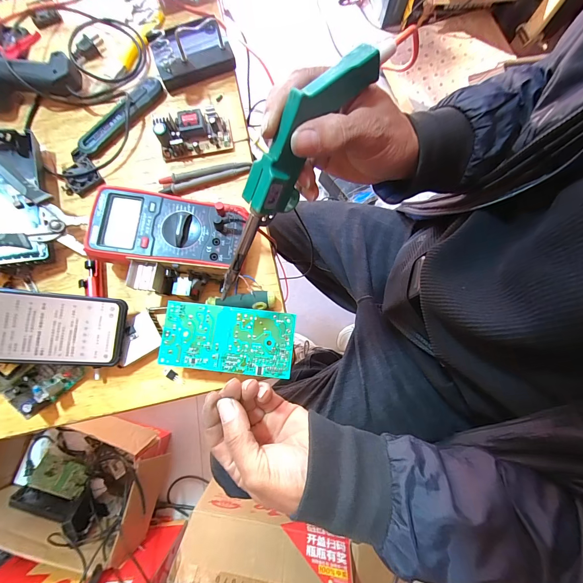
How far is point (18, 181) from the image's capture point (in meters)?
0.36

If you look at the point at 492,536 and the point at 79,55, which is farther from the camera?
the point at 79,55

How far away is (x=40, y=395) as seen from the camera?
334 mm

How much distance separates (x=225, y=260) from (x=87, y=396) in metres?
0.23

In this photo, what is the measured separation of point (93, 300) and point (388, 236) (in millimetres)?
474

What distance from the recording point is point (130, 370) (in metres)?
0.36

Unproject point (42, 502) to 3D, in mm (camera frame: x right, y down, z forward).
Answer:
(-629, 532, 753)

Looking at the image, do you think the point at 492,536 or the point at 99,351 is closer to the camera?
the point at 492,536

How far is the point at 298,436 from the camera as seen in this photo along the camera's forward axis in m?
0.27

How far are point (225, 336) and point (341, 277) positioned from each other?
331mm

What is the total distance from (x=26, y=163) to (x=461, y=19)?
1333 millimetres

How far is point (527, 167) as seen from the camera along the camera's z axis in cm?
25.6

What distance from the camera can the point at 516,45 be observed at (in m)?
1.01

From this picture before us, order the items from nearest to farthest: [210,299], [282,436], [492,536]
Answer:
[492,536] → [282,436] → [210,299]

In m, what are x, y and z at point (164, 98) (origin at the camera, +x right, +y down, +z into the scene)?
(-0.187, -0.285, 0.439)

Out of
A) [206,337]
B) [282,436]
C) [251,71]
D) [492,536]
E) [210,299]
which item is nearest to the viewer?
[492,536]

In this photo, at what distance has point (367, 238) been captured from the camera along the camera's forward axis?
56.0cm

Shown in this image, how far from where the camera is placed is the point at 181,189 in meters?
0.40

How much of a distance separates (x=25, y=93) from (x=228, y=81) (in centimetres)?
28.2

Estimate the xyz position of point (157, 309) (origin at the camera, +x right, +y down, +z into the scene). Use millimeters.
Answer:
(-169, 23, 375)

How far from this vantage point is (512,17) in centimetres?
101.2

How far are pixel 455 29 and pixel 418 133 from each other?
115.7cm
